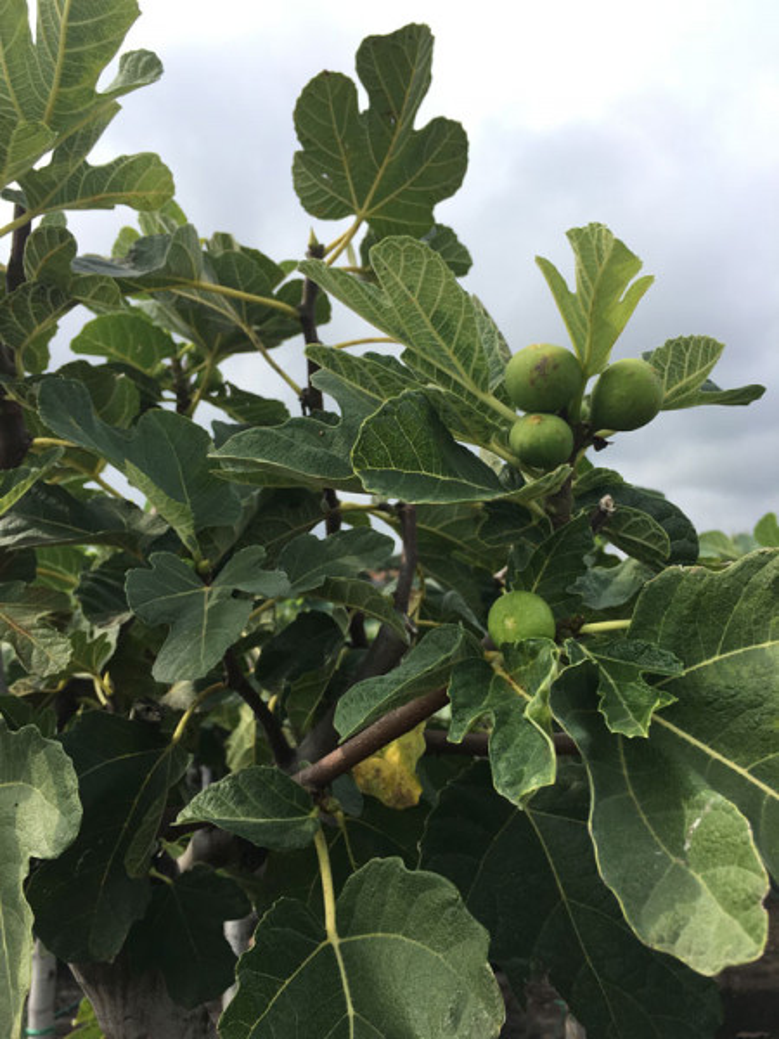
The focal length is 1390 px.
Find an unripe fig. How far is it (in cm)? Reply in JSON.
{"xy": [542, 378], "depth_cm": 66.0}
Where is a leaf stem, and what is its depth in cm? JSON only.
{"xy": [328, 887], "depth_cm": 72.1}
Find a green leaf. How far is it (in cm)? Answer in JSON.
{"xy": [667, 842], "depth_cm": 59.6}
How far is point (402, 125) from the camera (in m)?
0.940
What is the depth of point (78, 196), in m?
0.900
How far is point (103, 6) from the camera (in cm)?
82.4
